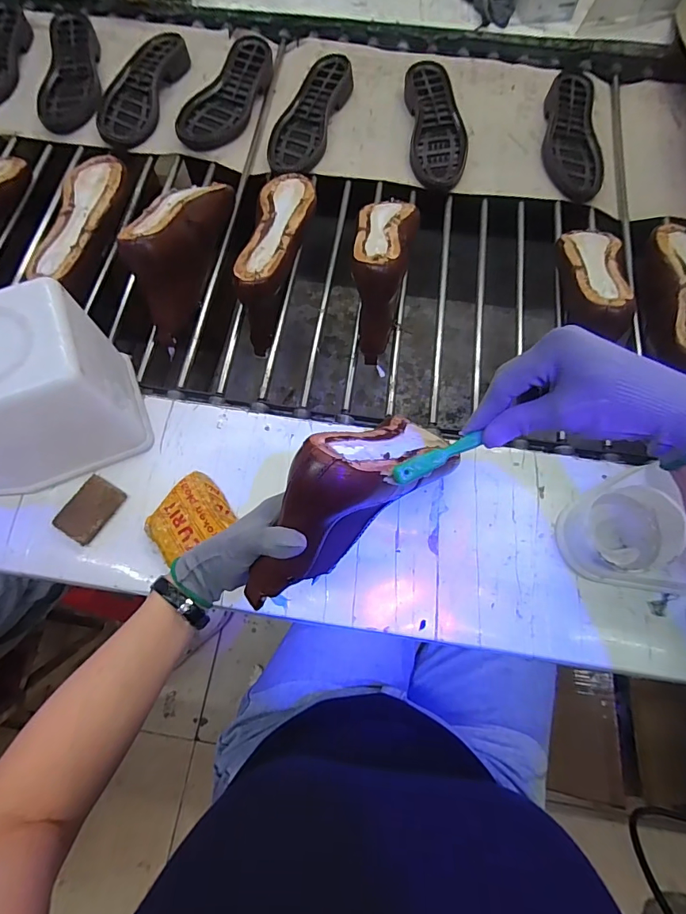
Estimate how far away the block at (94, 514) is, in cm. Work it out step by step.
Edge pixels: (112, 484), (67, 536)
Physical span ≈ 7.9 cm
Span in the image = √((112 - 67)² + (536 - 484)²) = 69 px
Focal length ≈ 450 px
Distance = focal length × physical span / span in the image = 450 × 7.9 / 69 = 51.5 cm
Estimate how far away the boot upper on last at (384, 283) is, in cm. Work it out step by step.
Edge pixels: (407, 202), (365, 364)
Physical span ≈ 23.2 cm
Span in the image = √((407 - 365)² + (364 - 202)²) = 167 px
Distance = focal length × physical span / span in the image = 450 × 23.2 / 167 = 62.5 cm
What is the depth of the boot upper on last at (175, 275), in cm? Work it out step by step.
Edge pixels: (222, 183), (164, 346)
Physical span ≈ 24.5 cm
Span in the image = √((222 - 164)² + (346 - 183)²) = 173 px
Distance = focal length × physical span / span in the image = 450 × 24.5 / 173 = 63.7 cm
